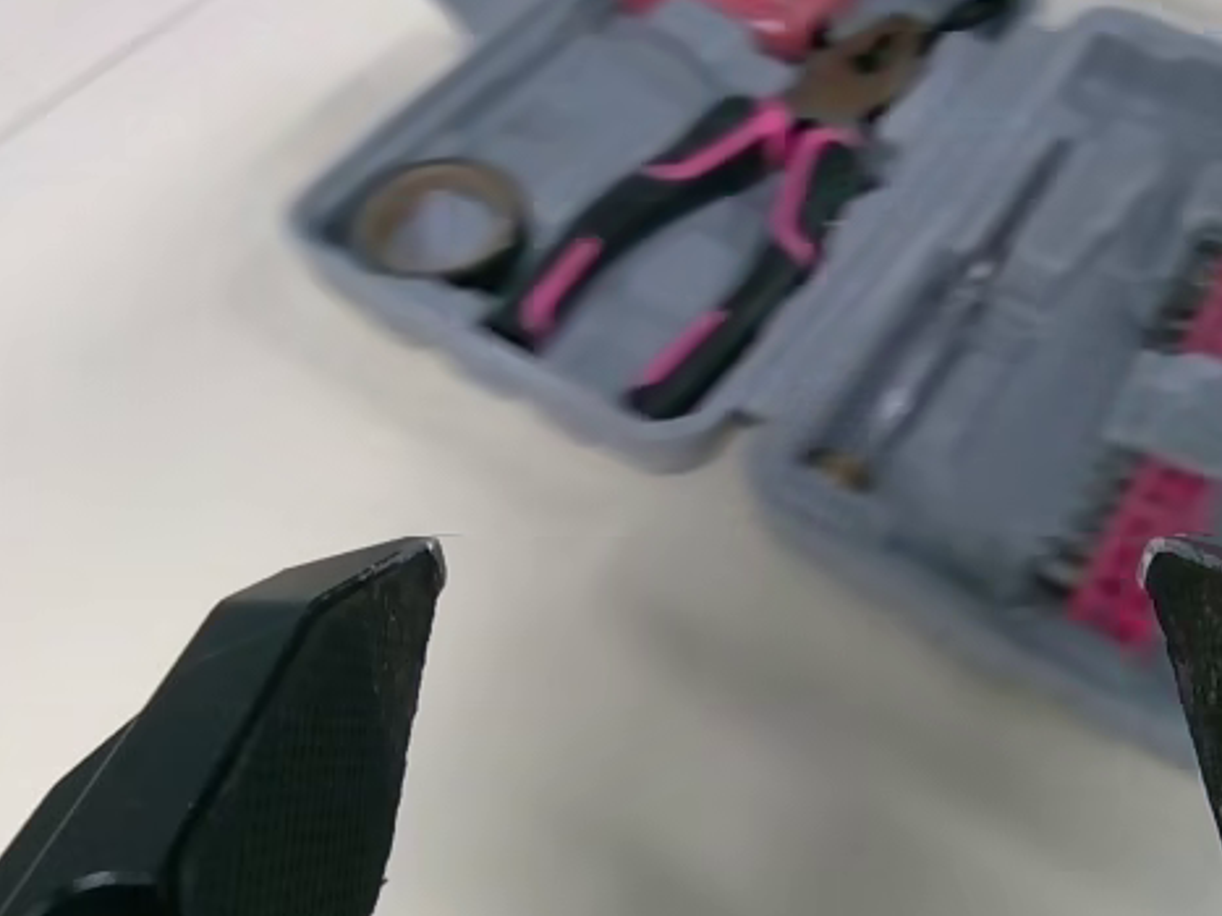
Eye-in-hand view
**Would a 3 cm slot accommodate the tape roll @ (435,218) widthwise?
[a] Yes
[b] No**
[b] No

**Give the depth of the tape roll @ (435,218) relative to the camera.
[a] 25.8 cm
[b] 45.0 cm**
[a] 25.8 cm

